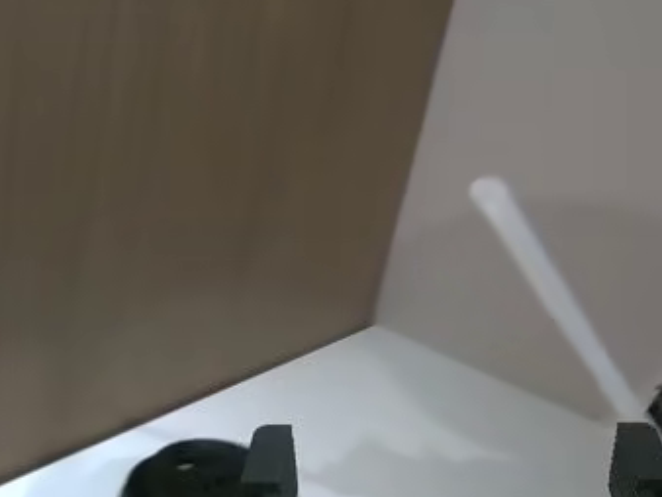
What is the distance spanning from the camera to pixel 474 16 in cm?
81.3

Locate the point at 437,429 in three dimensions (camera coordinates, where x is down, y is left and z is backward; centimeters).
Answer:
(17.4, -10.3, -72.8)

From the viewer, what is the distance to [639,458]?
0.160 metres

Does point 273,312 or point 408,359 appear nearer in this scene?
point 273,312

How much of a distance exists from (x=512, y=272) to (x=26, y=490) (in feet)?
1.747

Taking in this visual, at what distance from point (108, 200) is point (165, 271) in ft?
0.291

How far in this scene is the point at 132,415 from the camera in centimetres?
62.6

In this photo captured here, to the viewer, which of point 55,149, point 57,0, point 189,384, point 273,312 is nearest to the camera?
point 57,0

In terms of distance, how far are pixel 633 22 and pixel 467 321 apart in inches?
14.61

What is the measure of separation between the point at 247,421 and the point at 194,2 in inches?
13.44

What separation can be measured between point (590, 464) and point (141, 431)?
420mm

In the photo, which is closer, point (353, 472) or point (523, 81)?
point (353, 472)

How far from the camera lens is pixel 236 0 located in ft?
1.838

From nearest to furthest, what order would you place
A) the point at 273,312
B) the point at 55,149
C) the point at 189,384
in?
the point at 55,149 → the point at 189,384 → the point at 273,312

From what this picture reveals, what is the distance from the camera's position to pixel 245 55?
0.588m

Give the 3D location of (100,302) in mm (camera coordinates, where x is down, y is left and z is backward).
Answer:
(38, 157, -553)

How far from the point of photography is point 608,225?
2.567ft

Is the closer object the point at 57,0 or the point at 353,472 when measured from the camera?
the point at 57,0

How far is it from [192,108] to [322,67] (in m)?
0.154

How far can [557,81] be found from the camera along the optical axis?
2.561ft

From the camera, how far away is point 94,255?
53.5cm

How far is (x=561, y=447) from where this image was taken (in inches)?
29.40

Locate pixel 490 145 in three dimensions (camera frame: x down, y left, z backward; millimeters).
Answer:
(-112, -174, -833)
